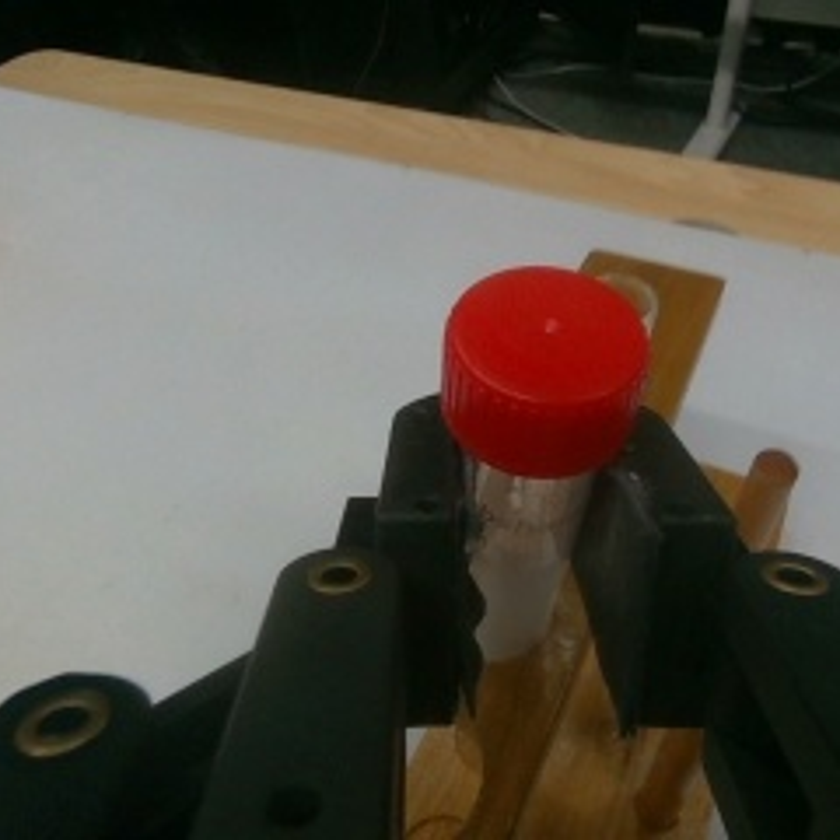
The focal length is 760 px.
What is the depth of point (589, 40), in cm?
176.3
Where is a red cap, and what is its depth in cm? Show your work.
Pixel: (544, 341)
Endpoints: (537, 477), (551, 271)
Size in pixels = sqrt((551 - 537)**2 + (477 - 271)**2) = 206 px
Actual size ~ 2.3 cm
Depth = focal length * actual size / size in pixels = 760 * 2.3 / 206 = 8.5 cm
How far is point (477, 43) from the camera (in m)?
1.753
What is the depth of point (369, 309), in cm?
32.1
